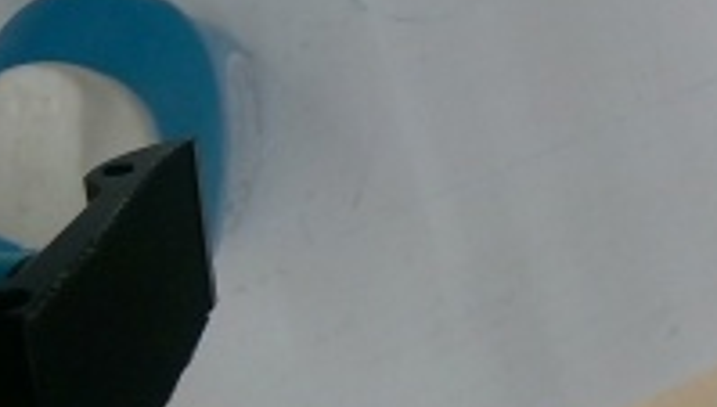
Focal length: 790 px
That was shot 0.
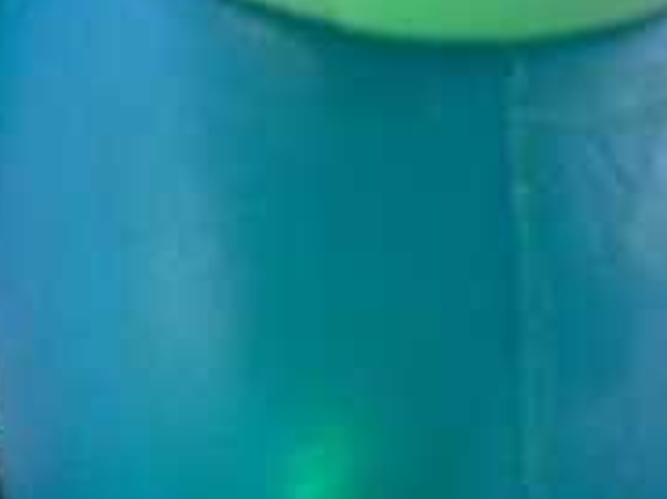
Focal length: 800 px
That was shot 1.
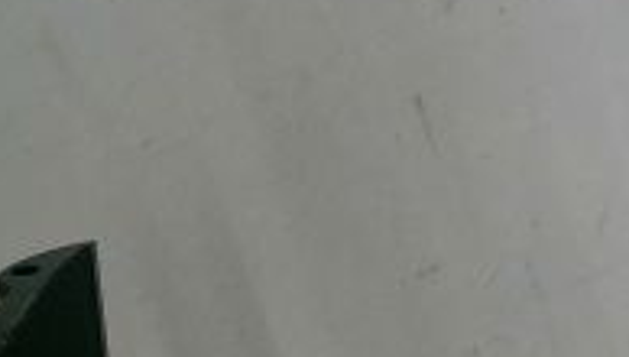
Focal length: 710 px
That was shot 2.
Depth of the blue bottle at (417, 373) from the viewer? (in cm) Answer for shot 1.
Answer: 5.2 cm.
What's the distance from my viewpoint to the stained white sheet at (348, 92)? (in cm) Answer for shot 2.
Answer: 18.8 cm.
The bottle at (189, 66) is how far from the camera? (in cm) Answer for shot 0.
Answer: 16.8 cm.
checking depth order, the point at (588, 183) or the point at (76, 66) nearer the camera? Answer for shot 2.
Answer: The point at (76, 66).
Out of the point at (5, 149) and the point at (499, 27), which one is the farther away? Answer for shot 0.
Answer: The point at (499, 27).
